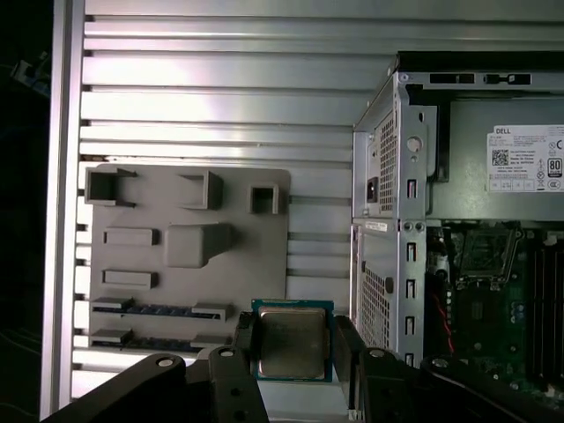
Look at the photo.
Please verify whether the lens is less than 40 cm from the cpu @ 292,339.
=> Yep.
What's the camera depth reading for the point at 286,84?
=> 38.3 cm or so.
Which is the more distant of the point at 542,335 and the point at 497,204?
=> the point at 542,335
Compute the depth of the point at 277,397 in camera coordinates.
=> I'd estimate 37.9 cm.
